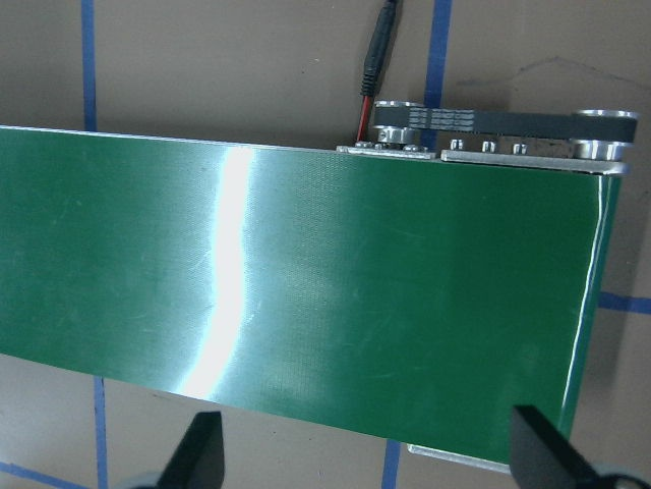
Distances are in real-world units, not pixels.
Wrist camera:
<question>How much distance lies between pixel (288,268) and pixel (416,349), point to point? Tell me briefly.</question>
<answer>Roughly 8.1 cm in a straight line.</answer>
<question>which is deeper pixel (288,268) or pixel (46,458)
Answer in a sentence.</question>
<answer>It's pixel (46,458).</answer>
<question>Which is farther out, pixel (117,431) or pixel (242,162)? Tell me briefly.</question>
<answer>Farther: pixel (117,431)</answer>
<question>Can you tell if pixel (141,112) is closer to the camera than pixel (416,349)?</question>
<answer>No.</answer>
